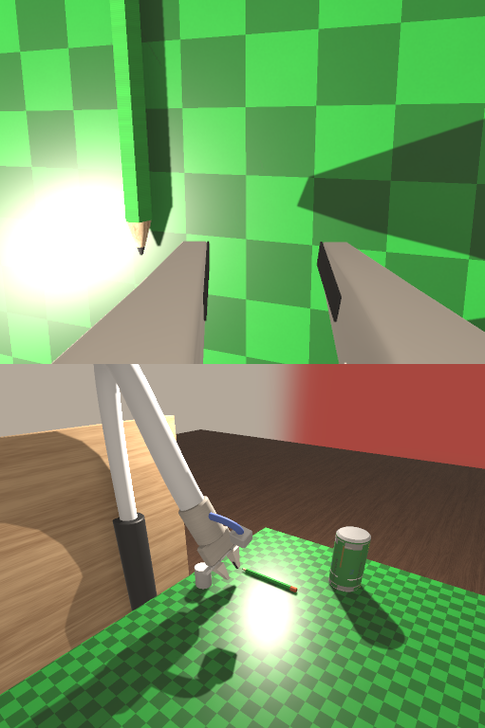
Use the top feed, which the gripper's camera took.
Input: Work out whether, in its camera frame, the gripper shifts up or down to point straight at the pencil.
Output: up
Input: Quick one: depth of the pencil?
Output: 12.4 cm
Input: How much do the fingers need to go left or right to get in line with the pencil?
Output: left: 4.0 cm
